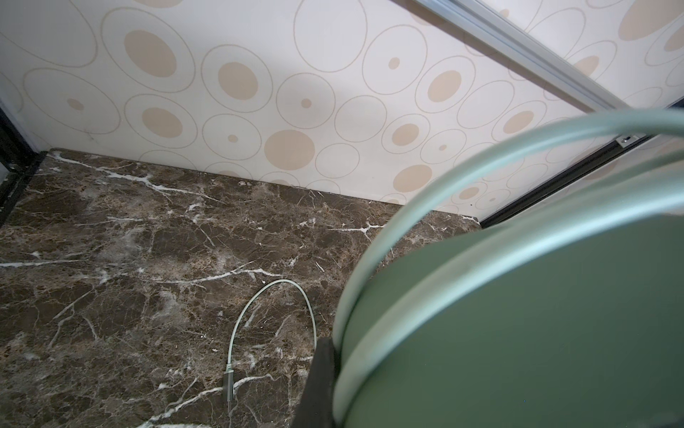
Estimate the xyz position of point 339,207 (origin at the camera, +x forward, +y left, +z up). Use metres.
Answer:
(0.615, -0.002, 0.017)

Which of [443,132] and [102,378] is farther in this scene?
[443,132]

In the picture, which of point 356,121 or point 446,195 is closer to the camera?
point 446,195

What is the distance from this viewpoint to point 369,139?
0.52 metres

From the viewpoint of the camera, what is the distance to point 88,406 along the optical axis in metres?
0.29

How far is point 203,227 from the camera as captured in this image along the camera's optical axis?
17.74 inches

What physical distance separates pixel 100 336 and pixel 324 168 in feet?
1.48

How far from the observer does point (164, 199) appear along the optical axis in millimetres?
445

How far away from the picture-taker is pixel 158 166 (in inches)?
18.53

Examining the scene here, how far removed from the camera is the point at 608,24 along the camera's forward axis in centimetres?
37.0

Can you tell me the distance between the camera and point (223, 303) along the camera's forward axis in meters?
0.40

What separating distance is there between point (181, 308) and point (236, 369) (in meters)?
0.12

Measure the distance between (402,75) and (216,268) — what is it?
44.8 centimetres

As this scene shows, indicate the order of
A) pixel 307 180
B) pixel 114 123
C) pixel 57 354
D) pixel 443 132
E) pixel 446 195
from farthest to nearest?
pixel 307 180, pixel 443 132, pixel 114 123, pixel 57 354, pixel 446 195

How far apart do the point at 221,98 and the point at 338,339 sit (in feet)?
1.39

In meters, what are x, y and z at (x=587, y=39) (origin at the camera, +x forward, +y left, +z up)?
(0.386, -0.401, 0.264)

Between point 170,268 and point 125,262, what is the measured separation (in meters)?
0.06

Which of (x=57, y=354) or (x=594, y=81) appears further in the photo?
(x=594, y=81)

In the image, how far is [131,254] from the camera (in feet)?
1.26

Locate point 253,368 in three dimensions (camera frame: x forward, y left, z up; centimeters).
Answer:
(37.6, 13.5, -22.6)

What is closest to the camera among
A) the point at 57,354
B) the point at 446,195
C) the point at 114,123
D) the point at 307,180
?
the point at 446,195

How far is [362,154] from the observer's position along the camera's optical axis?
54.7cm

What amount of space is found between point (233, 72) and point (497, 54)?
1.388 feet
